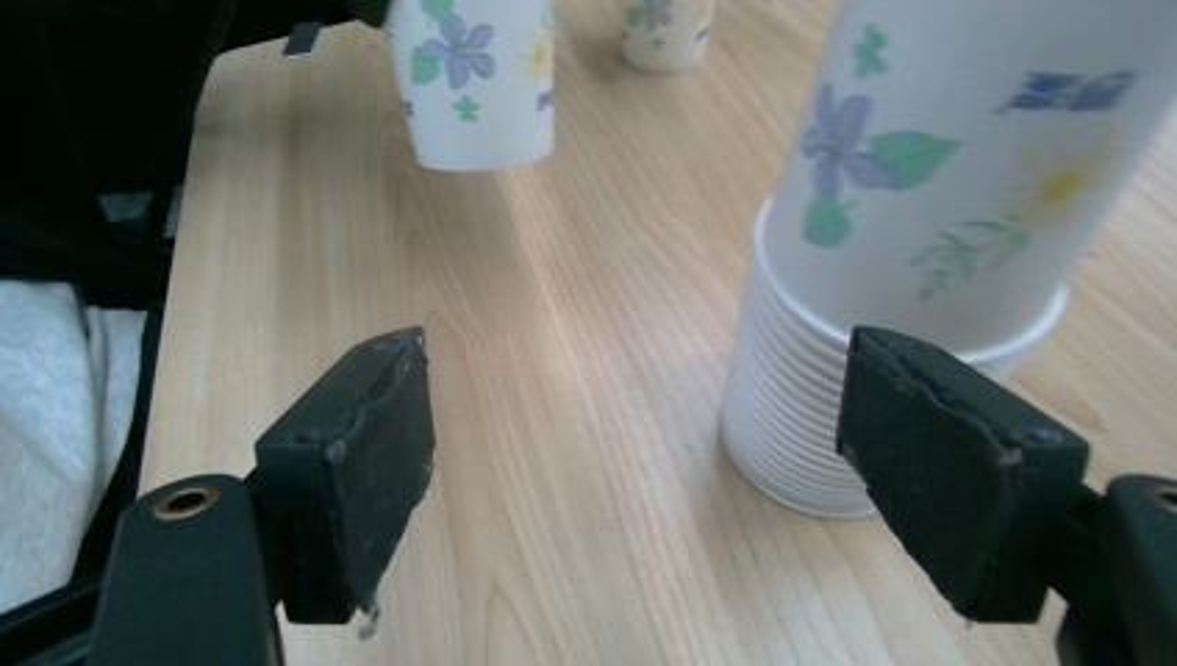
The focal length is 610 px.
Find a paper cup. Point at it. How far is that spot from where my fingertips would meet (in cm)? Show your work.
Where the fingertips would meet: at (635, 367), depth ≈ 11.2 cm
Paper cup: at (473, 45), depth ≈ 19.3 cm
Ahead = object depth - fingertip depth = 19.3 - 11.2 = 8.1 cm
Right of the fingertips ≈ -4.5 cm
Down from the fingertips ≈ -9.8 cm
Total distance = √(ahead² + right² + down²) = √(8.1² + (-4.5)² + (-9.8)²) = 13.5 cm
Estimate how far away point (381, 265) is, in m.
0.299
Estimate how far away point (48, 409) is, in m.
0.240
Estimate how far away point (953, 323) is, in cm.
12.6
